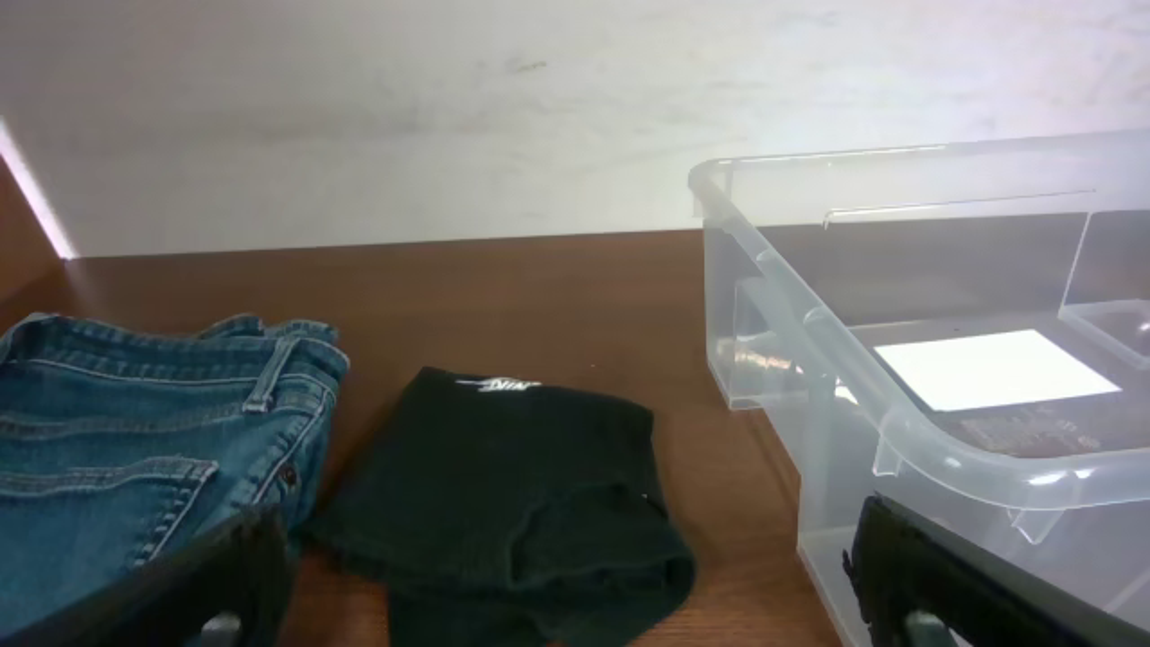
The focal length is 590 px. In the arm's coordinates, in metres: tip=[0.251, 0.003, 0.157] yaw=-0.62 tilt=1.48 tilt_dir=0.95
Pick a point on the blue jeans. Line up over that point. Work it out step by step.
Blue jeans: pixel (166, 428)
Spot straight below the gripper: below the image
Offset right in the image ≈ -0.238 m
Offset up in the image ≈ 0.186 m
Image right, in the arm's axes = (cos(yaw), sin(yaw)) = (cos(-0.62), sin(-0.62)) = (0.814, -0.581)
Image up, in the arm's axes = (-sin(yaw), cos(yaw)) = (0.581, 0.814)
Move = offset right * image right + offset up * image up = -0.238 * (0.814, -0.581) + 0.186 * (0.581, 0.814) = (-0.086, 0.290) m
New position = tip + move = (0.251, 0.003) + (-0.086, 0.290) = (0.165, 0.293) m
Distance to move = sqrt((-0.086)^2 + 0.290^2) = 0.302 m
Lined up before the move (within 0.02 m)? 0.302 >= 0.02, so no
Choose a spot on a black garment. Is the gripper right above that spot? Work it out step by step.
Black garment: pixel (496, 511)
Spot straight below the gripper: below the image
Offset right in the image ≈ -0.043 m
Offset up in the image ≈ 0.123 m
Image right, in the arm's axes = (cos(yaw), sin(yaw)) = (cos(-0.62), sin(-0.62)) = (0.814, -0.581)
Image up, in the arm's axes = (-sin(yaw), cos(yaw)) = (0.581, 0.814)
Move = offset right * image right + offset up * image up = -0.043 * (0.814, -0.581) + 0.123 * (0.581, 0.814) = (0.036, 0.125) m
New position = tip + move = (0.251, 0.003) + (0.036, 0.125) = (0.287, 0.128) m
Distance to move = sqrt(0.036^2 + 0.125^2) = 0.130 m
Lined up (within 0.02 m)? 0.130 >= 0.02, so no
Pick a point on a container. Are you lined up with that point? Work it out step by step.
Container: pixel (960, 245)
Spot straight below the gripper: below the image
Offset right in the image ≈ 0.271 m
Offset up in the image ≈ 0.320 m
Image right, in the arm's axes = (cos(yaw), sin(yaw)) = (cos(-0.62), sin(-0.62)) = (0.814, -0.581)
Image up, in the arm's axes = (-sin(yaw), cos(yaw)) = (0.581, 0.814)
Move = offset right * image right + offset up * image up = 0.271 * (0.814, -0.581) + 0.320 * (0.581, 0.814) = (0.407, 0.103) m
New position = tip + move = (0.251, 0.003) + (0.407, 0.103) = (0.658, 0.106) m
Distance to move = sqrt(0.407^2 + 0.103^2) = 0.420 m
Lined up (within 0.02 m)? 0.420 >= 0.02, so no
